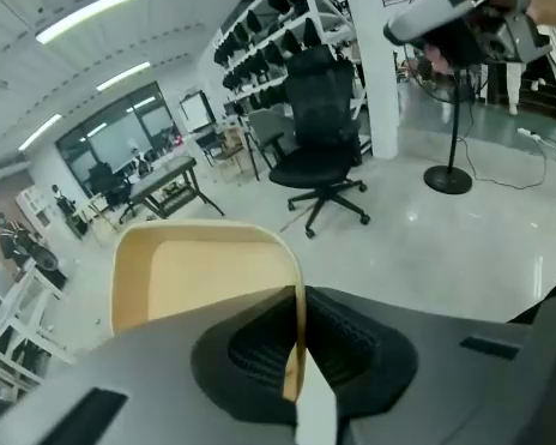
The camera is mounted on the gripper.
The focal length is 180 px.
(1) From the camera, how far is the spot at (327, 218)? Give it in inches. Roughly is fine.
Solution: Estimated at 57 in.
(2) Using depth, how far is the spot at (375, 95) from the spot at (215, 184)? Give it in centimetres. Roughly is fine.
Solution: Best guess: 255 cm.
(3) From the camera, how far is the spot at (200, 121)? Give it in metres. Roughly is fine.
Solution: The spot at (200, 121) sits about 2.16 m away.
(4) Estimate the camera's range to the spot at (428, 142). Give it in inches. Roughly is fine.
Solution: It's 53 in away.
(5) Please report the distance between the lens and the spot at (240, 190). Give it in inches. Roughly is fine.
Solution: Close to 93 in.
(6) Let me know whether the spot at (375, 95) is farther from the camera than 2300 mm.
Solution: no
